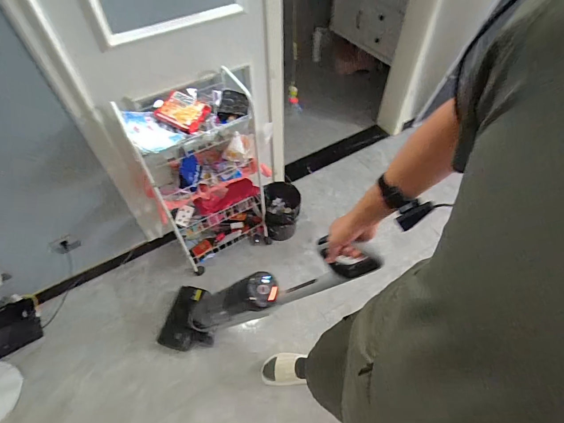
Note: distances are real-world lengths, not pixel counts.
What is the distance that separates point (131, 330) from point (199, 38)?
1339mm

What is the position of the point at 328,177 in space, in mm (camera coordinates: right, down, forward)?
(308, -225, 2189)

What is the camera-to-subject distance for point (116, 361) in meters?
1.49

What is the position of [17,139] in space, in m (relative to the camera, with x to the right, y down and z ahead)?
(-0.922, -0.251, 1.149)

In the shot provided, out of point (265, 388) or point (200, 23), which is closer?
point (200, 23)

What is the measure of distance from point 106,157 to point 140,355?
897 millimetres

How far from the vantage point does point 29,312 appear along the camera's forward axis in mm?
1571

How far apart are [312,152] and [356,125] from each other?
39.5 cm

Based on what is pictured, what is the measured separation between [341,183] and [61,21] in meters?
1.60

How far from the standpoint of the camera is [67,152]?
126.2 centimetres

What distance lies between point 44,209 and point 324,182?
59.57 inches

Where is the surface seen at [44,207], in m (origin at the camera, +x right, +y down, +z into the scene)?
(-0.977, -0.016, 1.355)

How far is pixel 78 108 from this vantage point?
3.756ft

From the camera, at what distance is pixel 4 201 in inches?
49.17

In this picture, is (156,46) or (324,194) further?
(324,194)

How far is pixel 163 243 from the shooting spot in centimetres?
183.3

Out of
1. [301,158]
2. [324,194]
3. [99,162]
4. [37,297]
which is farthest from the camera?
[301,158]

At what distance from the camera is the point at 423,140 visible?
0.53 metres

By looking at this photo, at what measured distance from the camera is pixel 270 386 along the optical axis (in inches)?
56.42

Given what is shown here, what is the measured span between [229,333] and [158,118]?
97.8cm

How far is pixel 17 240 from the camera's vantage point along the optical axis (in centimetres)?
137.7

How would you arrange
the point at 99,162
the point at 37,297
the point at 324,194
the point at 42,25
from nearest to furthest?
the point at 42,25, the point at 99,162, the point at 37,297, the point at 324,194
